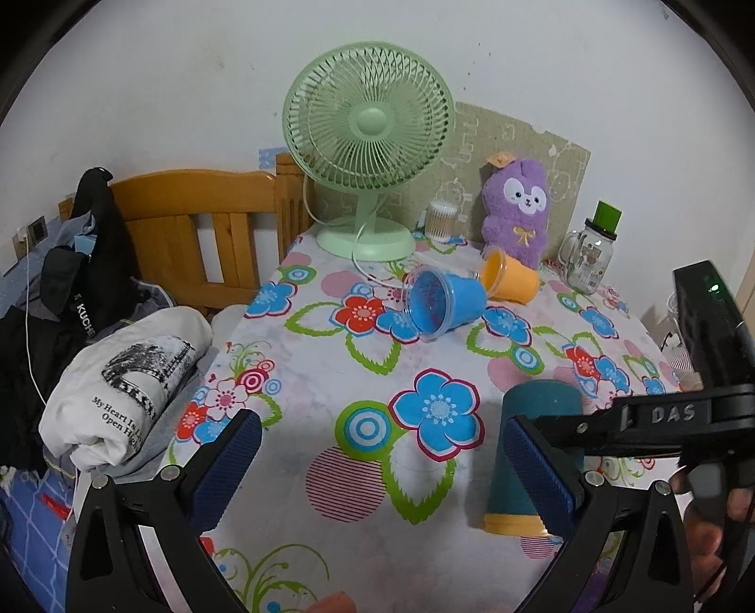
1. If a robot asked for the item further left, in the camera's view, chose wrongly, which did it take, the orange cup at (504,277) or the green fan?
the orange cup
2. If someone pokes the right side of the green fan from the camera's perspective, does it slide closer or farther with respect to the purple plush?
farther
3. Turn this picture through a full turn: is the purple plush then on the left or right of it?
right
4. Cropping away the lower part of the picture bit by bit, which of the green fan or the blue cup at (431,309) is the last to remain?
the green fan
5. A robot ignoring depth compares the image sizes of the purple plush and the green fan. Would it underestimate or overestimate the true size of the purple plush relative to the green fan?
underestimate
